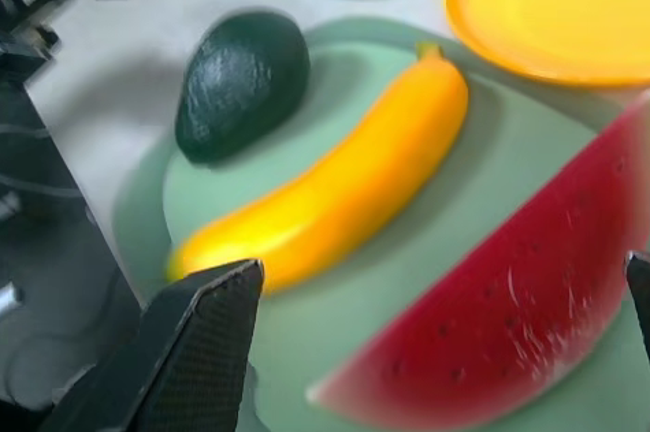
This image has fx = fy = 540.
the on-screen vertical direction for getting the watermelon wedge to the dark green avocado is up
the depth move for the dark green avocado to reach the watermelon wedge, relative to the camera, is closer
To place the dark green avocado at the watermelon wedge, the robot would have to move it horizontally to the right in the image.
